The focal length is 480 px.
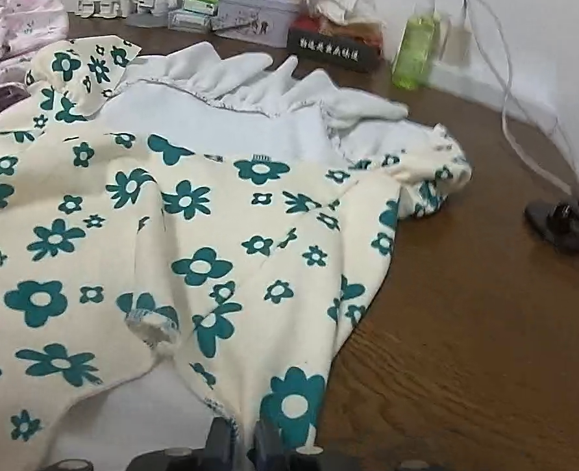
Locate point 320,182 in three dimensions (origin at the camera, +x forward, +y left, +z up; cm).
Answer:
(28.9, -1.9, 3.1)

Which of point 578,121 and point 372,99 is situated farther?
point 578,121

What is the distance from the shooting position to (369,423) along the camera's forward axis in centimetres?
18.1

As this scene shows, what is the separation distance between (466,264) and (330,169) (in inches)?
3.99

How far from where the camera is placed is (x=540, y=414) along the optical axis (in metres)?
0.199

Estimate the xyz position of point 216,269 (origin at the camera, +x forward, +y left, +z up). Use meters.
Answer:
(0.224, 0.034, -0.016)

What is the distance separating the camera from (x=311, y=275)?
0.733ft

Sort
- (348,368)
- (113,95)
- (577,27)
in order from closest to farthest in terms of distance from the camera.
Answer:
(348,368) < (113,95) < (577,27)

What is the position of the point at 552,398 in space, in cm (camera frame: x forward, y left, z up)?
(20.7, -13.4, -7.5)

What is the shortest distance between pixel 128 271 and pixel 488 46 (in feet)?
1.751

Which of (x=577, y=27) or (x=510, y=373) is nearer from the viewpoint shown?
(x=510, y=373)

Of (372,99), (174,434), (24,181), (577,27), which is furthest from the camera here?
(577,27)

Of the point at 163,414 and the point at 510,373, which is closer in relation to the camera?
the point at 163,414

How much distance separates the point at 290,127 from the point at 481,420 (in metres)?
0.231

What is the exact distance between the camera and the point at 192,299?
208 millimetres

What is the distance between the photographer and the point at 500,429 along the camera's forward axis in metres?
0.188

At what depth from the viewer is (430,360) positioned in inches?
8.44

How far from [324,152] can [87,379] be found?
0.215m

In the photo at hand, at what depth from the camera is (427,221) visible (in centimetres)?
31.0

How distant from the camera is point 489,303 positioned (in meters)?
0.256

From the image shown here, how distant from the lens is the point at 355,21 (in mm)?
537

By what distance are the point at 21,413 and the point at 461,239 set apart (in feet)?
0.868

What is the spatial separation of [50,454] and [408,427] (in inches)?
5.40
